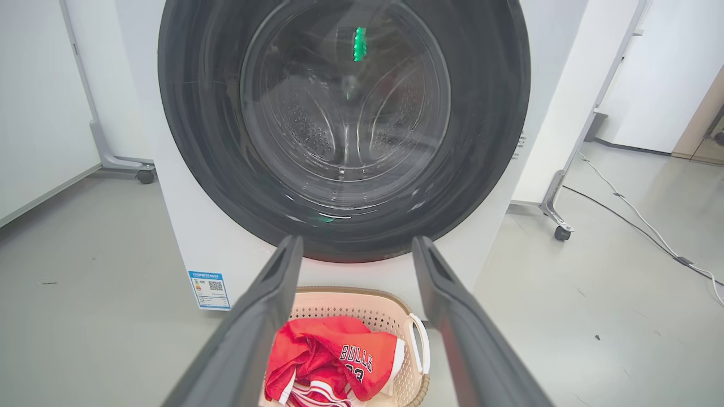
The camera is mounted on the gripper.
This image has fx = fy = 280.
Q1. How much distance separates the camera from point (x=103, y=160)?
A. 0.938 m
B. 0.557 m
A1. A

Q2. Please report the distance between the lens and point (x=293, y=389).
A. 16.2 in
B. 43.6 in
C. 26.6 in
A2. A

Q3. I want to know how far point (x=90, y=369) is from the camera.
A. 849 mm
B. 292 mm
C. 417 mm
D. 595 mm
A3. C

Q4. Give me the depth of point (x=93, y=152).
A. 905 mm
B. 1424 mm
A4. A

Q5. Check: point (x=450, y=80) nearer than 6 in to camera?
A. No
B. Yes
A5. A

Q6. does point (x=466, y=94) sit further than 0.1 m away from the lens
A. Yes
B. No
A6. A

